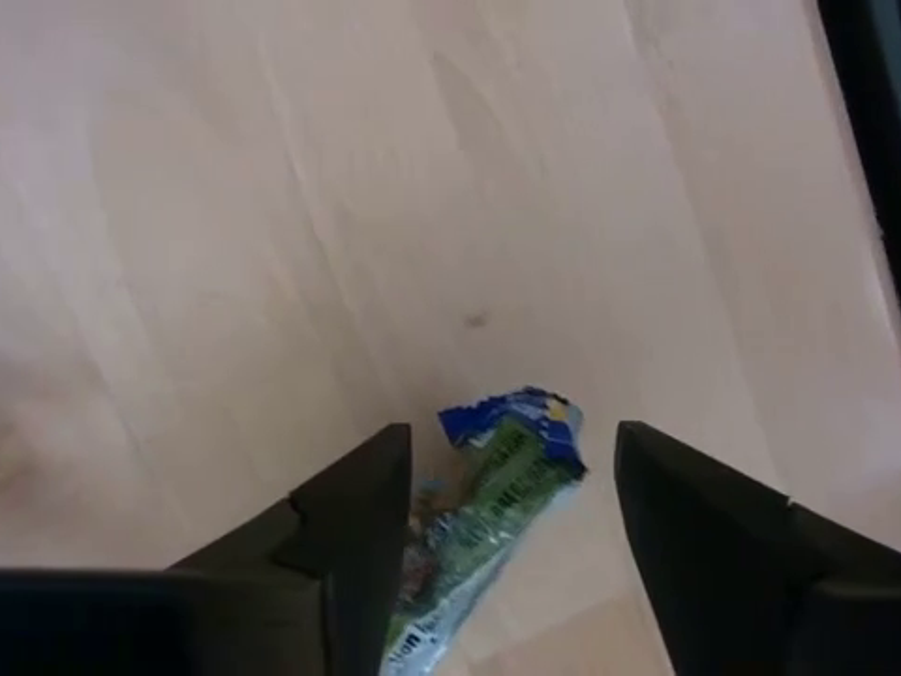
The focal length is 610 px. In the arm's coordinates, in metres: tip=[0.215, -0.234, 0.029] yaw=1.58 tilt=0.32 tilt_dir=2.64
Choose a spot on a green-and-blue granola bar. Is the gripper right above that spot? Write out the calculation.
Green-and-blue granola bar: at (481, 492)
Where the gripper would land: (482, 436)
Gap right in the image ≈ -0.002 m
Gap up in the image ≈ -0.010 m
Image right, in the arm's axes = (cos(yaw), sin(yaw)) = (cos(1.58), sin(1.58)) = (-0.009, 1.000)
Image up, in the arm's axes = (-sin(yaw), cos(yaw)) = (-1.000, -0.009)
Move = gap right × image right + gap up × image up = -0.002 × (-0.009, 1.000) + (-0.010) × (-1.000, -0.009) = (0.010, -0.002) m
Goal = tip + move = (0.215, -0.234) + (0.010, -0.002) = (0.225, -0.236) m
Length of the move = √(0.010² + (-0.002)²) = 0.010 m
Lined up (within 0.02 m)? 0.010 < 0.02, so yes
